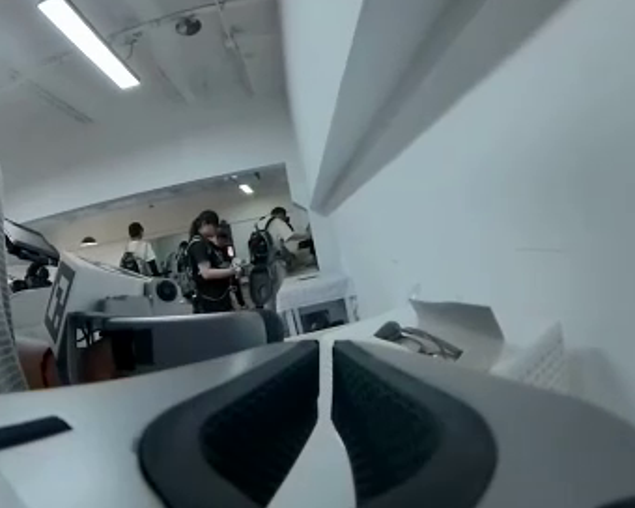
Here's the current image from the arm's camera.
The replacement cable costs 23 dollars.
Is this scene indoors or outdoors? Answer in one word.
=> Indoors
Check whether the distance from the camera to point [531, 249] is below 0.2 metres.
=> no
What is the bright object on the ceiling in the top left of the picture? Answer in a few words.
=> A strip light
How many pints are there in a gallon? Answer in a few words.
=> Eight pints
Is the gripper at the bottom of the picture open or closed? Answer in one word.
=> Closed
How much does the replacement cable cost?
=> The replacement cable costs 23 dollars.
